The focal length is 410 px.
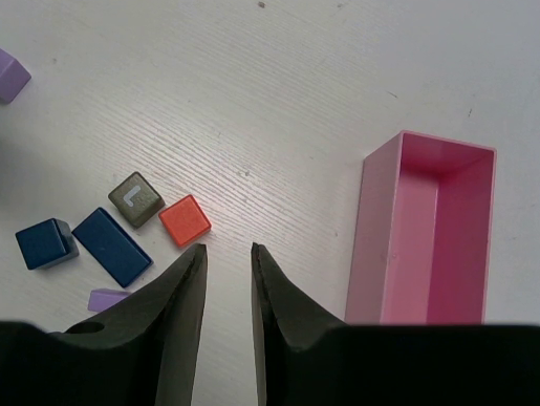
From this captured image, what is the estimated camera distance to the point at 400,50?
1.274 ft

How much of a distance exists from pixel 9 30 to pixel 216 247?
254 mm

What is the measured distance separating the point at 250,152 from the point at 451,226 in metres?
0.18

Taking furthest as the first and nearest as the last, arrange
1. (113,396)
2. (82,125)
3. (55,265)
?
(82,125) > (55,265) > (113,396)

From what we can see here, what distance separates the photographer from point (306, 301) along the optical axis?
0.09m

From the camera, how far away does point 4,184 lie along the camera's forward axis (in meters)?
0.31

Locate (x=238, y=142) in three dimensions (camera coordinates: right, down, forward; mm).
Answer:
(-27, -52, 350)

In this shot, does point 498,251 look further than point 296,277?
Yes

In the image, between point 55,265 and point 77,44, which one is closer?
point 55,265

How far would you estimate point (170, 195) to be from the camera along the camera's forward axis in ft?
1.10

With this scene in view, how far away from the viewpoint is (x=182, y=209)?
305mm

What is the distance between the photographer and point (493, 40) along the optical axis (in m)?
0.41

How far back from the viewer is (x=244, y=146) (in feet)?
1.15

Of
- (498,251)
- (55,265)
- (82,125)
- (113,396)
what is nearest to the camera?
(113,396)

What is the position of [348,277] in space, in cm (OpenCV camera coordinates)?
(6.5, 6.2, 34.7)

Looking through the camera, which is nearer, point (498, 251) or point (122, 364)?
point (122, 364)

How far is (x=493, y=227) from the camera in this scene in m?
0.38

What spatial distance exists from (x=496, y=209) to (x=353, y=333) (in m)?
0.40

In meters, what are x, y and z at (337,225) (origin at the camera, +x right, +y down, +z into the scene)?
(0.056, 0.019, 0.352)

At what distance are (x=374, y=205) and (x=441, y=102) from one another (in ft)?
0.45

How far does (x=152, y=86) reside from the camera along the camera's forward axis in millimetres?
346

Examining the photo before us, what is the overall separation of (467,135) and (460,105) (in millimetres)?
29

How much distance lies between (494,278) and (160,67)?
343 millimetres
